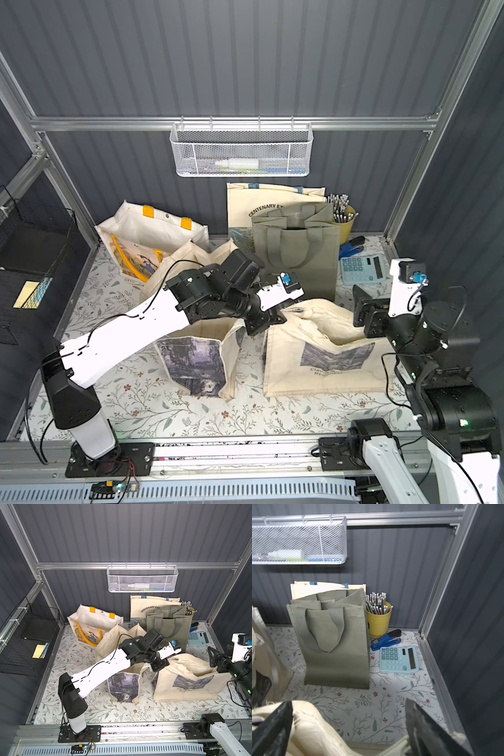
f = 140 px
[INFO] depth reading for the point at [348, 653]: 0.446 m.
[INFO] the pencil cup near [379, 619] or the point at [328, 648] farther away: The pencil cup near [379, 619].
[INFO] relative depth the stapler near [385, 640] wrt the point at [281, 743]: 0.589 m.
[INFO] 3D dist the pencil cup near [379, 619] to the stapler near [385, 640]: 0.105 m.
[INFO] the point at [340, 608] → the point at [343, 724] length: 0.336 m.
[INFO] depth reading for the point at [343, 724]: 0.429 m.
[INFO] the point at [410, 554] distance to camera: 0.572 m.
